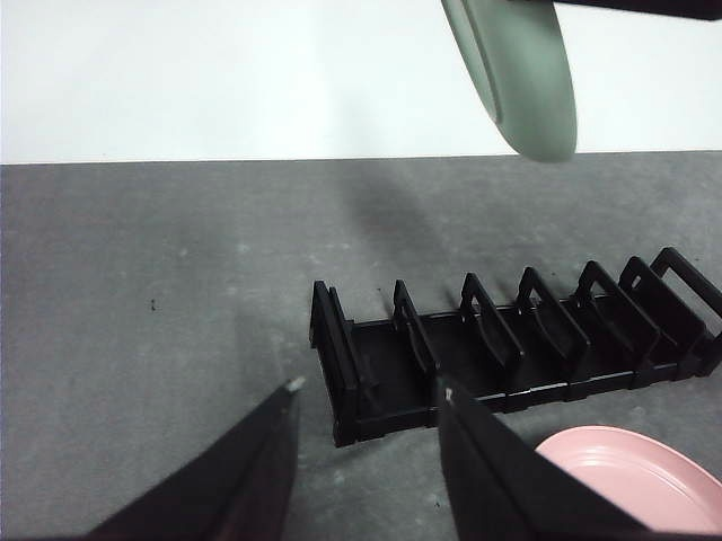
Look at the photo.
the pink plate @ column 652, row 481 forward distance from tips along the tool axis: 24 centimeters
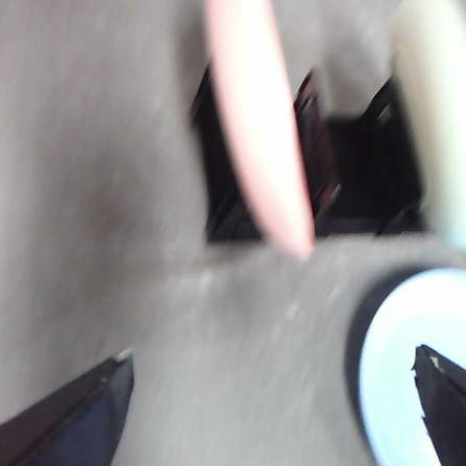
the blue plate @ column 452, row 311 forward distance from tips along the tool axis: 28 centimeters
